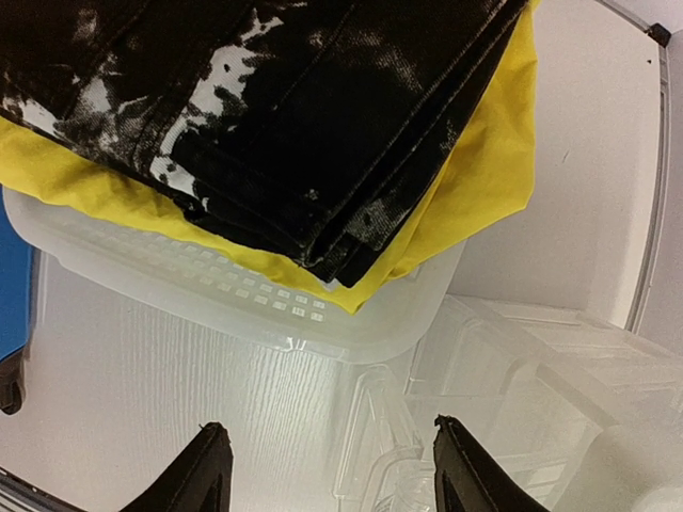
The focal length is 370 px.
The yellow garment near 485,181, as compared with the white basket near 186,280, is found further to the right in the image.
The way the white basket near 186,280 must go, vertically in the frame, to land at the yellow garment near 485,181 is up.
